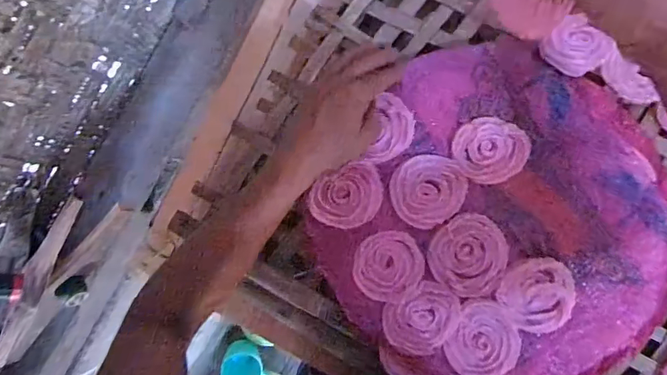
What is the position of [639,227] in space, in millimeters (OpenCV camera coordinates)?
(301, 39, 450)

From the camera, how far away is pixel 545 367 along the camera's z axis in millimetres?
449

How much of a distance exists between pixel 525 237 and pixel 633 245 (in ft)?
0.330

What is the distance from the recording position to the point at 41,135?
62.1cm

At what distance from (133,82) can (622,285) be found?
70.9cm

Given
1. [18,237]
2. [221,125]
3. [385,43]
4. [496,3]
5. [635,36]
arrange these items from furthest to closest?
[18,237] → [221,125] → [385,43] → [496,3] → [635,36]

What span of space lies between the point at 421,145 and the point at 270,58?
0.224m

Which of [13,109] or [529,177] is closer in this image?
[529,177]

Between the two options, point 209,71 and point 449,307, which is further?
point 209,71

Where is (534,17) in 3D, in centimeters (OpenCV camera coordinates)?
(19.0, -16.1, 43.3)

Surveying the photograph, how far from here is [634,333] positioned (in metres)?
0.444

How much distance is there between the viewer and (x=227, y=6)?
69.7cm

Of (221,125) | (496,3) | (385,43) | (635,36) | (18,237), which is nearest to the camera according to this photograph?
(635,36)

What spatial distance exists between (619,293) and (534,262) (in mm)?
82

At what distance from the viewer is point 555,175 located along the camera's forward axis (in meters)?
0.471

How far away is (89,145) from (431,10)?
21.30 inches

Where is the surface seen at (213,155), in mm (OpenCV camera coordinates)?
(-146, -39, 560)

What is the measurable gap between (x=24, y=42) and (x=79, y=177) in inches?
9.27

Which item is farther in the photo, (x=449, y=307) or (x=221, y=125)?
(x=221, y=125)

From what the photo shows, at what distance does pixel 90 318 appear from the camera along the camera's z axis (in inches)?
28.50

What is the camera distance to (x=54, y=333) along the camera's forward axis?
704mm

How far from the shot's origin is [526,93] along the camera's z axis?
1.587 ft

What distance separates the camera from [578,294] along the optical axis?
451mm
